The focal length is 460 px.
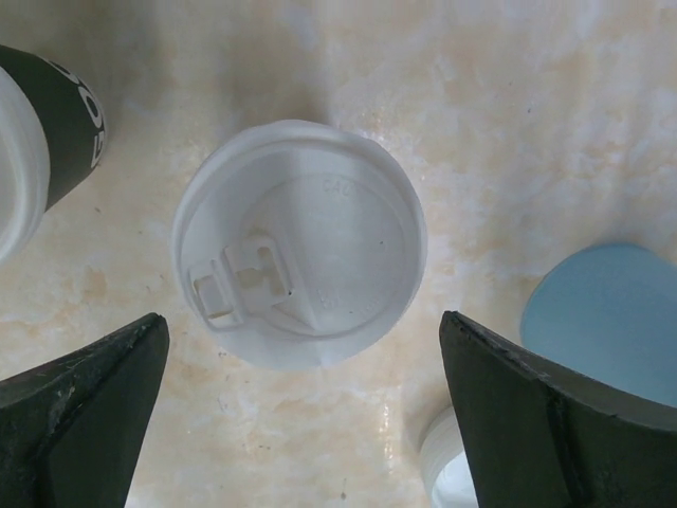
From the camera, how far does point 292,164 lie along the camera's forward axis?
0.138 metres

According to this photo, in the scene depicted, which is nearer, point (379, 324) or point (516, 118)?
point (379, 324)

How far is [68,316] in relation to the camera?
272mm

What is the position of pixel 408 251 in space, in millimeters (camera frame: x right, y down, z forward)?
(23, -1, 155)

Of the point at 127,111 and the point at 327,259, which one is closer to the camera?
the point at 327,259

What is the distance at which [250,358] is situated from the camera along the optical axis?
0.162 m

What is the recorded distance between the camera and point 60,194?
0.187m

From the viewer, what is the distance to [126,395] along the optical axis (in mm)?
111

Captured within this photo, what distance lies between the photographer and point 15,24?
21.4 centimetres

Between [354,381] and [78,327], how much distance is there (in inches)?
7.15

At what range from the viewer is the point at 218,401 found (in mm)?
307

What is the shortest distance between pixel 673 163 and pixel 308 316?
25.8 centimetres

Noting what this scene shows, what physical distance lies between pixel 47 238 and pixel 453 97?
0.795ft

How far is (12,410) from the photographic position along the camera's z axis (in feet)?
0.227

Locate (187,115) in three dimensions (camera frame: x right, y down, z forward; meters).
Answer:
(-0.080, -0.073, 0.240)

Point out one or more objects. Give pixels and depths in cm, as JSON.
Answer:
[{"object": "lidded cup", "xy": [298, 258], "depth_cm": 15.0}, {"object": "blue cup", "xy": [650, 328], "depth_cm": 23.2}]

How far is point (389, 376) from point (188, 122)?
0.677 feet

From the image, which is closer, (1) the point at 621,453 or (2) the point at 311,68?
(1) the point at 621,453
